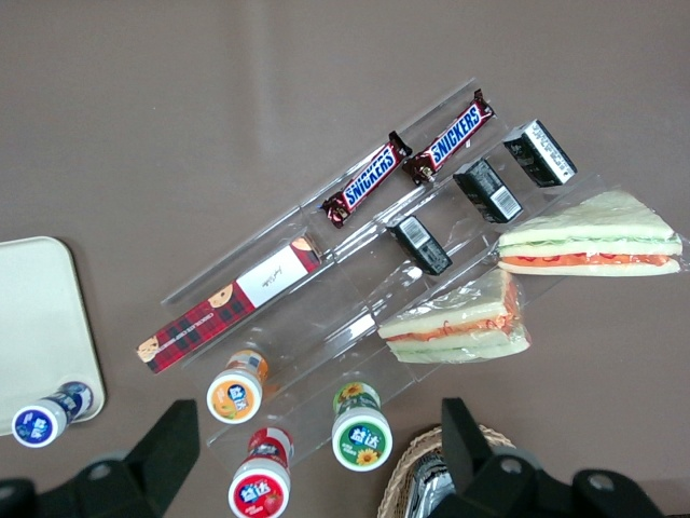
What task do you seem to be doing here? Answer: Sorting or arranging food items
Which is the more distant of the surface at (284, 473) and the cream tray at (38, 324)? Use a full sentence. Answer: Out of the surface at (284, 473) and the cream tray at (38, 324), the one further from the camera is the cream tray at (38, 324).
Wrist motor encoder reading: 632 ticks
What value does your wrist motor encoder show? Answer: My wrist motor encoder shows 632 ticks.
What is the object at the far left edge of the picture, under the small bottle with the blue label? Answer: A white tray or board
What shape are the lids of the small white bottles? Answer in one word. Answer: Round
Checking: how far is the cream tray at (38, 324) from the surface at (457, 403)? Use a full sentence. Answer: Taking depth into account, the cream tray at (38, 324) and the surface at (457, 403) are 25.7 inches apart.
